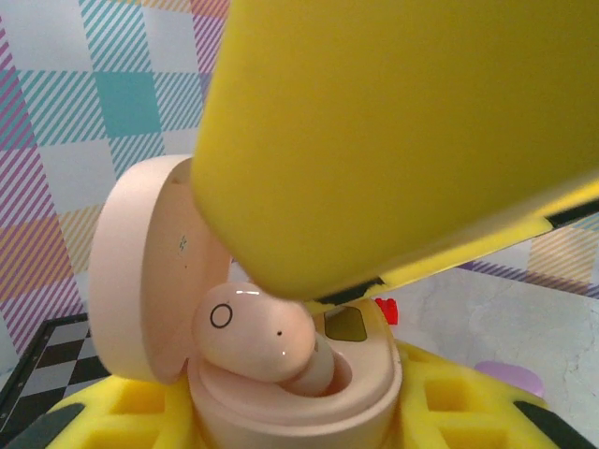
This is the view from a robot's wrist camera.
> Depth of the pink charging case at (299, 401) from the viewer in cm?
5.3
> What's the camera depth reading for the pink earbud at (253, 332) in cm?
5.3
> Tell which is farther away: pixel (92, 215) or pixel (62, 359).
pixel (92, 215)
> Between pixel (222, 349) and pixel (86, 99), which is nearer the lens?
pixel (222, 349)
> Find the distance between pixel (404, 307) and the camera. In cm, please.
52.8
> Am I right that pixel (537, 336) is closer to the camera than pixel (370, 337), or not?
No
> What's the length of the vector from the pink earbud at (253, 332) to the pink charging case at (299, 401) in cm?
1.2
